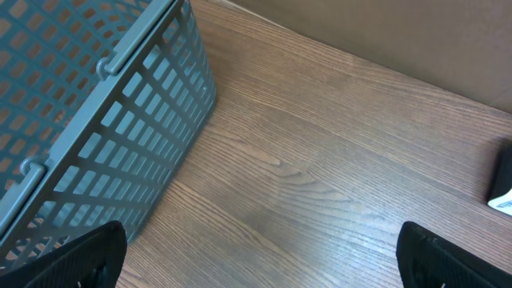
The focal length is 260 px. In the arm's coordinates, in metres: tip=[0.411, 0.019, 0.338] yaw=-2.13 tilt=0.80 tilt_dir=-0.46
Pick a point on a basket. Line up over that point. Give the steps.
Basket: at (107, 86)
Spot straight below the gripper: (278, 237)
Offset right in the image ~ -0.135 m
Offset up in the image ~ 0.120 m
Image right, in the arm's axes = (cos(yaw), sin(yaw)) = (cos(-2.13), sin(-2.13)) = (-0.531, -0.848)
Image up, in the arm's axes = (-sin(yaw), cos(yaw)) = (0.848, -0.531)
Move = offset right * image right + offset up * image up = -0.135 * (-0.531, -0.848) + 0.120 * (0.848, -0.531) = (0.173, 0.051) m
Goal = tip + move = (0.411, 0.019) + (0.173, 0.051) = (0.584, 0.070) m
Length of the move = sqrt(0.173**2 + 0.051**2) = 0.180 m
Lined up to begin with (within 0.02 m)? 0.180 >= 0.02, so no
